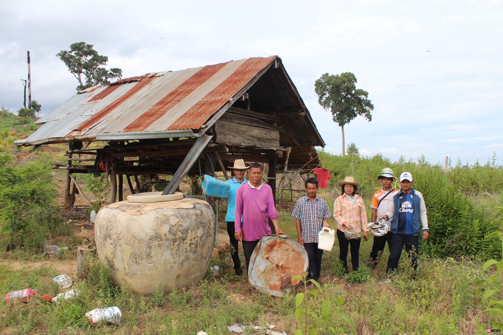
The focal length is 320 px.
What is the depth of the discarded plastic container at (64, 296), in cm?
397.9
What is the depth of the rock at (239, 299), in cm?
413.7
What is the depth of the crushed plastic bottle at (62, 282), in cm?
452.0
